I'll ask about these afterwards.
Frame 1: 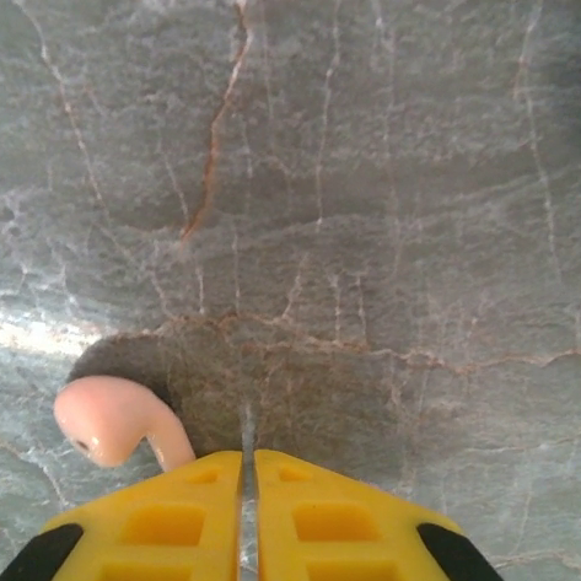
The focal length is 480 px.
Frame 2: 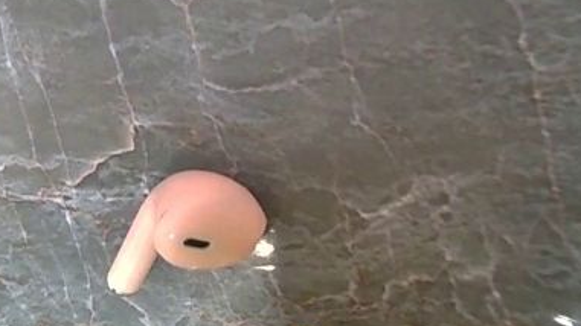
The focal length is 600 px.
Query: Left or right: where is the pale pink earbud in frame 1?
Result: Left
